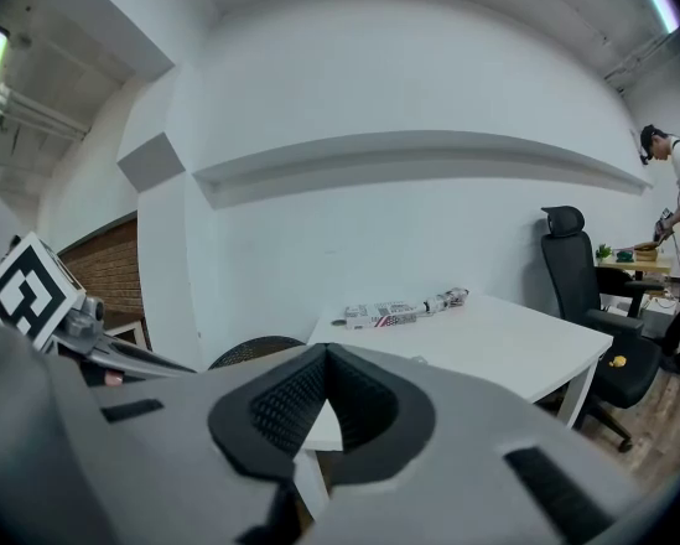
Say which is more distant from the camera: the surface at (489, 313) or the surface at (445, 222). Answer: The surface at (445, 222) is further away.
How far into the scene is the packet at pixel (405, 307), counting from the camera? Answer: Depth: 0.735 m.
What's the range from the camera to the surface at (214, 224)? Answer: I'd estimate 0.827 m.
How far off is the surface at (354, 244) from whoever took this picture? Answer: 0.813 m or so.
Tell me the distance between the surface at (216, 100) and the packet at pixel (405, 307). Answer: That's roughly 1.323 m.
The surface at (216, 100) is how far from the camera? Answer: About 0.585 m from the camera.
